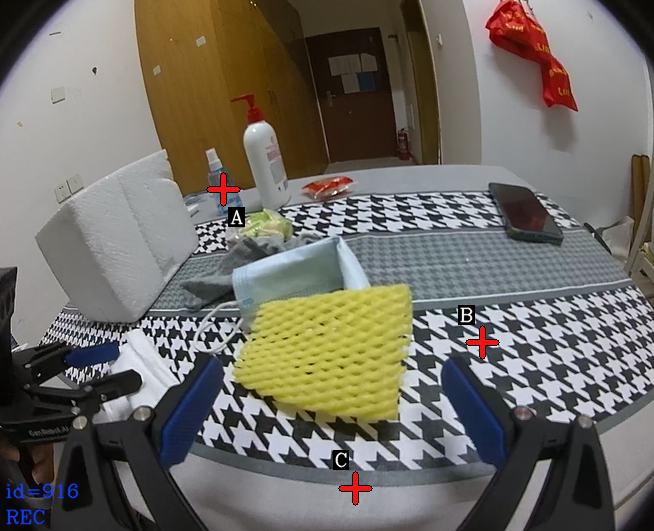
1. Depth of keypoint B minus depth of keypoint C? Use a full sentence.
Measured from the camera, keypoint B sits behind keypoint C by 0.055 meters.
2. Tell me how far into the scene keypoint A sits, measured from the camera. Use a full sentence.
Seen from the camera, keypoint A lies at a depth of 0.438 meters.
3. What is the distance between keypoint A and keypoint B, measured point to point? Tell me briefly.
Straight-line distance, keypoint A to keypoint B: 0.455 meters.
